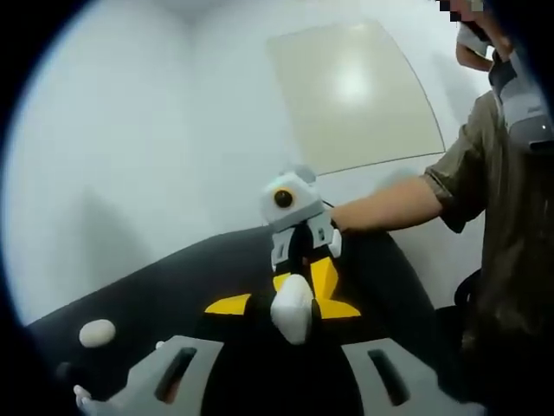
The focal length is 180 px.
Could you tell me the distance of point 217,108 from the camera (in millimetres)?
716

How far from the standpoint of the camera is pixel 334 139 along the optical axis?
2.051ft

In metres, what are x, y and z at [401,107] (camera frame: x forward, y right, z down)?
(0.518, 0.460, -0.417)

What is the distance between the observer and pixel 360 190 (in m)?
0.636

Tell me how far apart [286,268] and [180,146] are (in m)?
0.774

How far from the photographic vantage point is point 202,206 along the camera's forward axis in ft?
2.573

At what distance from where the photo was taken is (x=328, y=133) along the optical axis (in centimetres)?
62.5

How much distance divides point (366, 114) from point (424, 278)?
2.344 ft

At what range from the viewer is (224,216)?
81.1 cm

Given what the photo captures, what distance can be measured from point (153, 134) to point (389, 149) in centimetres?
92.6

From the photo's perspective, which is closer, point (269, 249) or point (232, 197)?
point (269, 249)

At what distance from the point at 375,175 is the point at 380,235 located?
0.408m

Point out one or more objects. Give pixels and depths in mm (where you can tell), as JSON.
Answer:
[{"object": "closed white case", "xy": [97, 333]}, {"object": "black table", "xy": [173, 295], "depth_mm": 237}, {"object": "white charging case", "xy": [292, 308], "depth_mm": 96}, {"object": "small white earphone", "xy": [82, 399]}]

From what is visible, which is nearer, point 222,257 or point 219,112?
point 222,257

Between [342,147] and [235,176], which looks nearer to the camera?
[342,147]

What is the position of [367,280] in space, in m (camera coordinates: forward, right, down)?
(0.173, 0.090, 0.071)

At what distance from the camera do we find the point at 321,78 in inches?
22.79

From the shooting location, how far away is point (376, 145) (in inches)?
23.04
